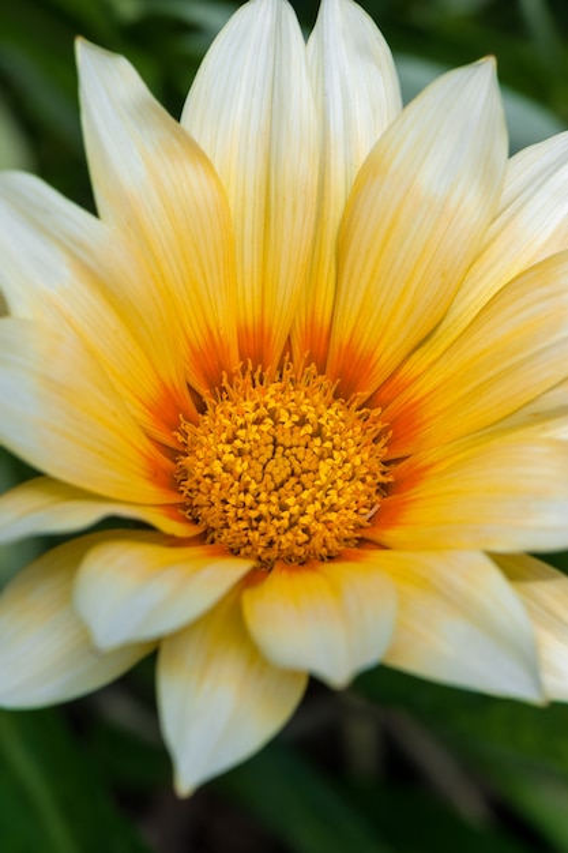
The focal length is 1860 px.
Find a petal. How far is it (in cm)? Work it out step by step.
Location: (162, 211)
Edge pixels: (91, 45), (219, 378)
Size in the image = √((219 - 91)² + (378 - 45)²) = 357 px
Actual size ≈ 3.6 cm
Distance from the camera = focal length · actual size / size in the image = 1860 · 3.6 / 357 = 18.8 cm
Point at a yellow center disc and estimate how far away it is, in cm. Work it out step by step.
Location: (284, 468)
Edge pixels: (180, 459), (387, 476)
Size in the image = √((387 - 180)² + (476 - 459)²) = 208 px
Actual size ≈ 2.2 cm
Distance from the camera = focal length · actual size / size in the image = 1860 · 2.2 / 208 = 19.7 cm
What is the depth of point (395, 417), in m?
0.206
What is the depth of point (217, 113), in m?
0.195
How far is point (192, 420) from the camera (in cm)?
20.5
